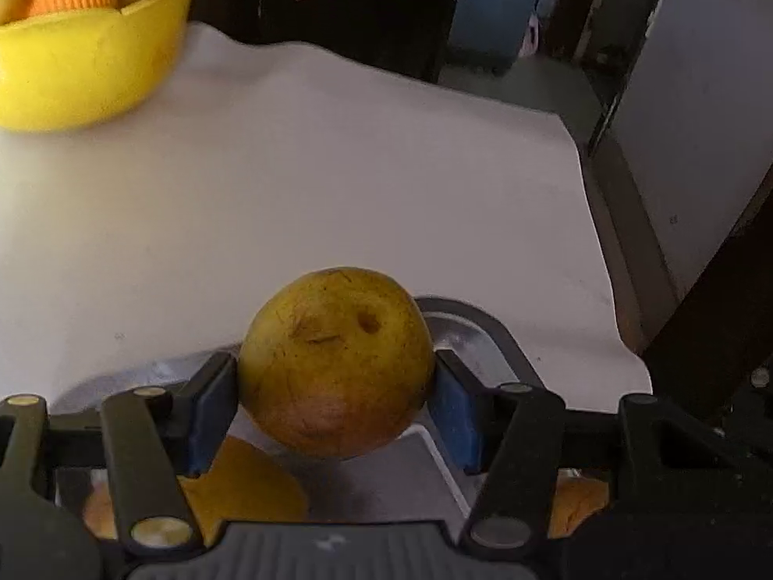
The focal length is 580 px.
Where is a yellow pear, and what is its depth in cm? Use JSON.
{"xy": [338, 363], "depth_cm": 13.3}
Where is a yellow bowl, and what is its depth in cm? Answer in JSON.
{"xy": [53, 66], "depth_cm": 27.2}
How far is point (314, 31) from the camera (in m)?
0.848
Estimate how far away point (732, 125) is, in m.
0.928
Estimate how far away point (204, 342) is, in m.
0.248
